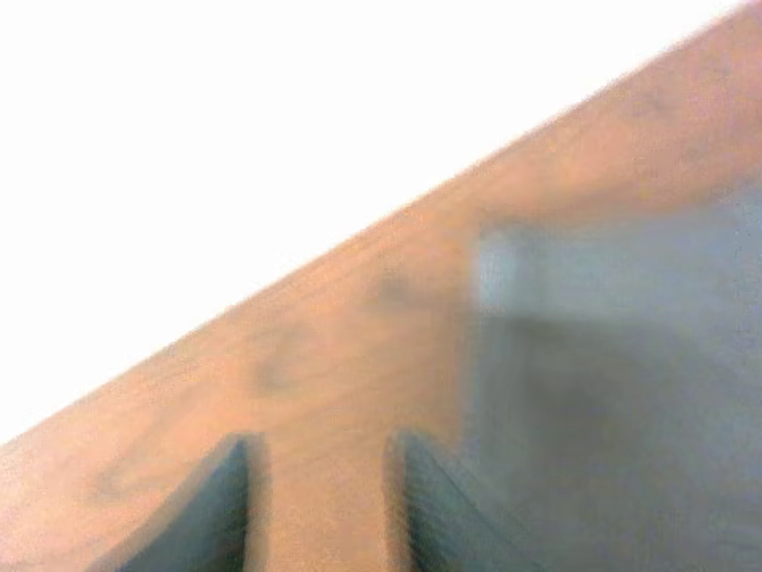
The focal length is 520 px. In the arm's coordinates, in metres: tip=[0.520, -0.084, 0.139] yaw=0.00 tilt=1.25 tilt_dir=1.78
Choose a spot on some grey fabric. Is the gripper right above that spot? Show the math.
Grey fabric: pixel (650, 421)
Going straight down, the gripper lands: below the image
Error right in the image ≈ 0.063 m
Error up in the image ≈ 0.061 m
Image right, in the arm's axes = (cos(yaw), sin(yaw)) = (cos(0.00), sin(0.00)) = (1.000, 0.000)
Image up, in the arm's axes = (-sin(yaw), cos(yaw)) = (0.000, 1.000)
Move = error right × image right + error up × image up = 0.063 × (1.000, 0.000) + 0.061 × (0.000, 1.000) = (0.063, 0.061) m
Target = tip + move = (0.520, -0.084) + (0.063, 0.061) = (0.583, -0.023) m
Length of the move = √(0.063² + 0.061²) = 0.088 m
Lined up (within 0.02 m)? 0.088 ≥ 0.02, so no
